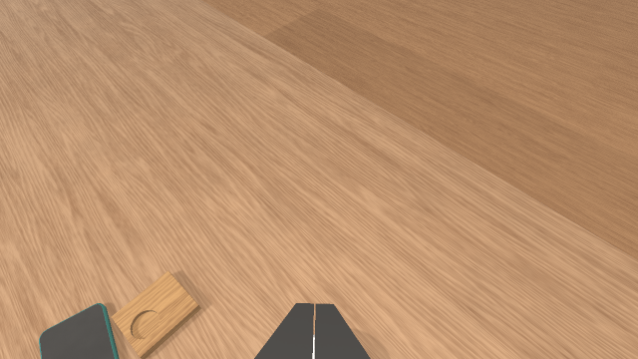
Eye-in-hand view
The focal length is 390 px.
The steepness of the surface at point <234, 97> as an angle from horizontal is 0 degrees.
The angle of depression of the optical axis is 50 degrees.
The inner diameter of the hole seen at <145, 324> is 0.03 m.
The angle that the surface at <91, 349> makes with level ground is 0 degrees.
